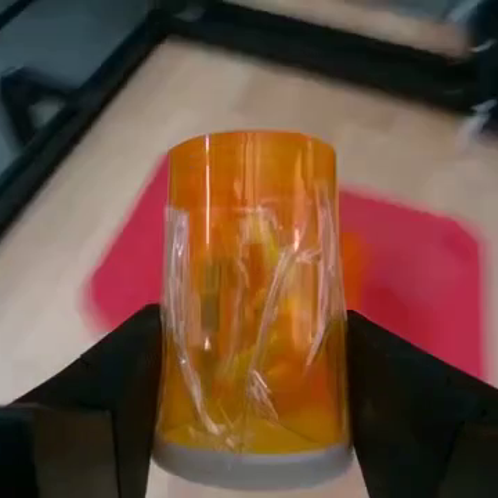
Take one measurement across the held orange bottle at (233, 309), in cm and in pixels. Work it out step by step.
Actual size ≈ 3.8 cm
Endpoints: (162, 309), (345, 309)
Size in pixels = 345 − 162 = 183 px
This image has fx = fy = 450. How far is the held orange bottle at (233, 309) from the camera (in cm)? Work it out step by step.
Distance = focal length × actual size ÷ size in pixels = 450 × 3.8 ÷ 183 = 9.3 cm
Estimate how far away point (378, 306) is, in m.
0.247
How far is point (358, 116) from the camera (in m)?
0.397
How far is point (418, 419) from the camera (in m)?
0.066
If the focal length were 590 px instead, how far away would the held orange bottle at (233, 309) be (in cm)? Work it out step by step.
Distance = focal length × actual size ÷ size in pixels = 590 × 3.8 ÷ 183 = 12.3 cm
